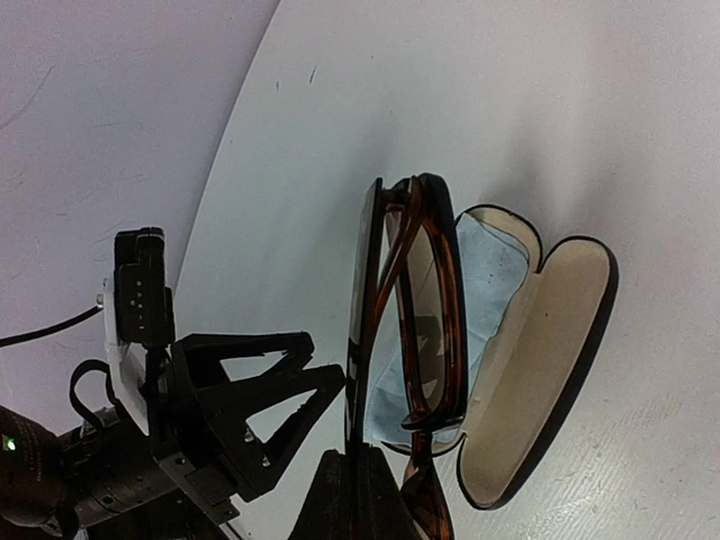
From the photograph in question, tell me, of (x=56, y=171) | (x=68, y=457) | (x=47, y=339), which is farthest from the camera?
(x=47, y=339)

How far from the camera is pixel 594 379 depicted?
0.186 metres

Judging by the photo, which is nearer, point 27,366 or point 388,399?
point 388,399

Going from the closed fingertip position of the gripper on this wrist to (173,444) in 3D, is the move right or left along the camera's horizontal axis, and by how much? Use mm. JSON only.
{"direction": "left", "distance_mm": 77}

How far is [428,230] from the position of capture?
98mm

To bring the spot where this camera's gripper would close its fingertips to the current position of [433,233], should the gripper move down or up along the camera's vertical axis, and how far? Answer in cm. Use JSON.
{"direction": "up", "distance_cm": 6.1}

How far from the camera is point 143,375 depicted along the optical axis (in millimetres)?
177

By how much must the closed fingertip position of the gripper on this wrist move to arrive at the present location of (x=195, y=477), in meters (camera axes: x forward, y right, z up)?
(0.054, -0.071, -0.042)

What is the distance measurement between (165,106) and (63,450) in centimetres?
43.3

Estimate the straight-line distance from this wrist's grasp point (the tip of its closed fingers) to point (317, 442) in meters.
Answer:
0.235

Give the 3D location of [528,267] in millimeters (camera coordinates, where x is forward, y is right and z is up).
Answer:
(218, 107, 2)

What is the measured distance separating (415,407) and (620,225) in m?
0.177

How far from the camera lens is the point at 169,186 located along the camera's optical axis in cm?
47.4

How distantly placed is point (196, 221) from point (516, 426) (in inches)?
18.14

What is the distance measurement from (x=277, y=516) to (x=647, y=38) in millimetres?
510

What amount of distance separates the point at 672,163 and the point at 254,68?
496mm

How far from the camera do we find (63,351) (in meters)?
0.413

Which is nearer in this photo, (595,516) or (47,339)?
(595,516)

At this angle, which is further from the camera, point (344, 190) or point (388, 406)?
point (344, 190)

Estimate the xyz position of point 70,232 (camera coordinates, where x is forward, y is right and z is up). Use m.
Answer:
(0.391, -0.349, 0.048)

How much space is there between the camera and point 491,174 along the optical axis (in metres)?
0.247

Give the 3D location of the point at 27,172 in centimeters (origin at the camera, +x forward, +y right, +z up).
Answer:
(33.1, -37.9, 11.5)

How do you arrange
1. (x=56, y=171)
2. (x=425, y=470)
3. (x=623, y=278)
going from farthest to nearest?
(x=56, y=171)
(x=623, y=278)
(x=425, y=470)

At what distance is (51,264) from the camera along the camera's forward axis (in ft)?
1.249

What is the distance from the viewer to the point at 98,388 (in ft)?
1.509

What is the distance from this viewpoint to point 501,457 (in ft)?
0.626

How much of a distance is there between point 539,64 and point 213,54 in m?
0.428
